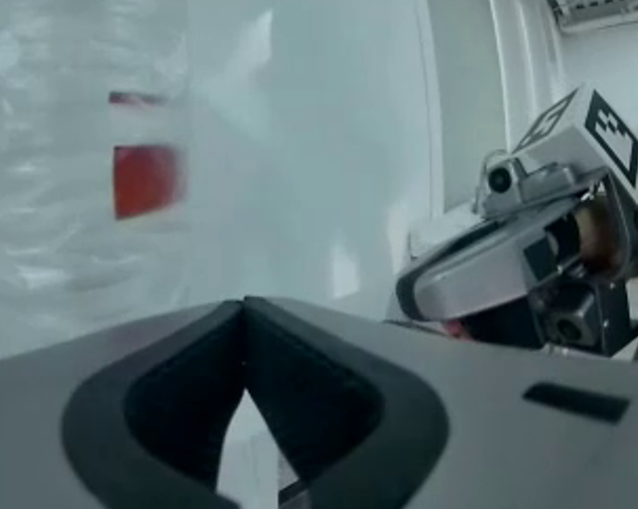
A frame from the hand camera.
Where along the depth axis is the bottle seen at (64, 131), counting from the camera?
16.3 cm

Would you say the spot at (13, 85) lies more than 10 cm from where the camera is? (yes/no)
yes

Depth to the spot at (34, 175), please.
16.0 cm

